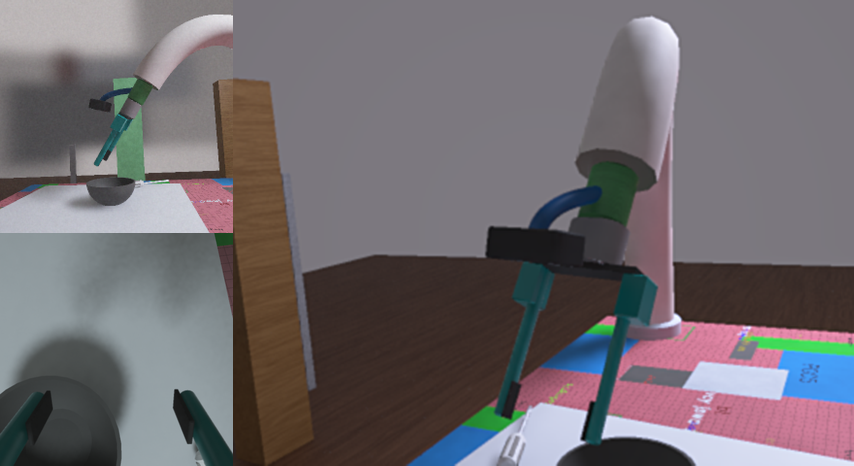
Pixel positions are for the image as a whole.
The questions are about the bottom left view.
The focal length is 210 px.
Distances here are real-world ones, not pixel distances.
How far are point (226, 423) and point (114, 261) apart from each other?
199mm

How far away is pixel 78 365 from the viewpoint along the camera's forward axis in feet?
0.665

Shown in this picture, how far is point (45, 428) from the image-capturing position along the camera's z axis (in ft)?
0.606

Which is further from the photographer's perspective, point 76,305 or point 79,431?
point 76,305

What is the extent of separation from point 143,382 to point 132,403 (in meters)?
0.023

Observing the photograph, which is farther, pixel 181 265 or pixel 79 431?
pixel 181 265

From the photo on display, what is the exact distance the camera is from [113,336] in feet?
0.690

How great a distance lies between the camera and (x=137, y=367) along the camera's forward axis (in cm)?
20.3

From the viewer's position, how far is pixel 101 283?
22.5 cm

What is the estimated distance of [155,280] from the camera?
0.743 ft

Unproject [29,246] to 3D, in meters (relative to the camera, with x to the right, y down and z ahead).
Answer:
(-0.097, -0.114, 0.236)

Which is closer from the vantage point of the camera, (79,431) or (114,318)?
(79,431)

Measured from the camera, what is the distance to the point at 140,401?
195 mm

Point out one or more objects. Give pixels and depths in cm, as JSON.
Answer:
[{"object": "bowl", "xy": [64, 431], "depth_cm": 18.4}]

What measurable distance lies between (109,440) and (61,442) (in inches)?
1.83

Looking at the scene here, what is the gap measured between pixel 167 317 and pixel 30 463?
0.602 ft

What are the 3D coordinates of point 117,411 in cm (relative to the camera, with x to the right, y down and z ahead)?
(0.1, 5.7, 19.2)

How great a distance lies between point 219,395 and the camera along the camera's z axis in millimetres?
197
